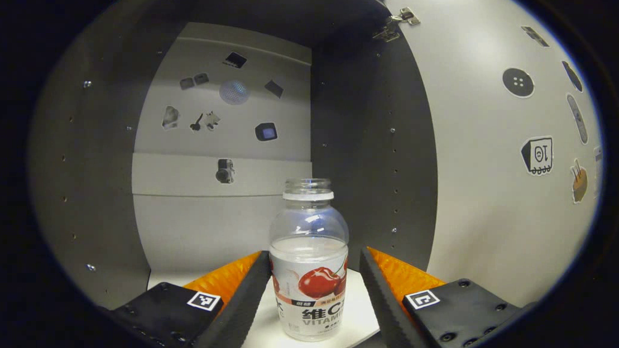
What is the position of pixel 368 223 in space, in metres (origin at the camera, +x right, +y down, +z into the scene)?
(0.091, 0.087, 0.275)

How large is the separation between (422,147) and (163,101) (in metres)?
0.412

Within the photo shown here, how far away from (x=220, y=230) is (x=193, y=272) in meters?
0.115

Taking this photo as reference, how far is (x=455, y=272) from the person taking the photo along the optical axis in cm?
14.4

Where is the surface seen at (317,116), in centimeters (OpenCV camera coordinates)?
(1.7, -14.0, 39.4)

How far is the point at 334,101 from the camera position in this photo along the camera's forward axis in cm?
34.9

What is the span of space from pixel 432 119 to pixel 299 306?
0.256 m

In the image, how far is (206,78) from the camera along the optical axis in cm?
28.6

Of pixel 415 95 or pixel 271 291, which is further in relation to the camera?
pixel 271 291

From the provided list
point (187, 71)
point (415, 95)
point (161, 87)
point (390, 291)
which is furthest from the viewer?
point (187, 71)

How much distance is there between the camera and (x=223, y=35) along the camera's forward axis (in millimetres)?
298

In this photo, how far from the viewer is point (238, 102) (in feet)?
1.061

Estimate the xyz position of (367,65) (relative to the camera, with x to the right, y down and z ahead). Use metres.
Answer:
(0.102, -0.218, 0.277)

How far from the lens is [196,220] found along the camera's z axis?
0.270 meters

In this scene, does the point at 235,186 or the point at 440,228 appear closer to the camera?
the point at 440,228

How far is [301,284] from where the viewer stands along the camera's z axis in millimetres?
113

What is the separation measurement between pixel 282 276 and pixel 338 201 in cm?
22.8

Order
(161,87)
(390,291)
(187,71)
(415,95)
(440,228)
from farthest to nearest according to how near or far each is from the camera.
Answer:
(187,71)
(161,87)
(415,95)
(440,228)
(390,291)

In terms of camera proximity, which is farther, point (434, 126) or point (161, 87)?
point (161, 87)

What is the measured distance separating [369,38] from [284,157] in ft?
1.050

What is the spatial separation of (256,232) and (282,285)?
22.3 cm

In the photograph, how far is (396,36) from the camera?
213 millimetres

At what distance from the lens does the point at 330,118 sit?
14.11 inches
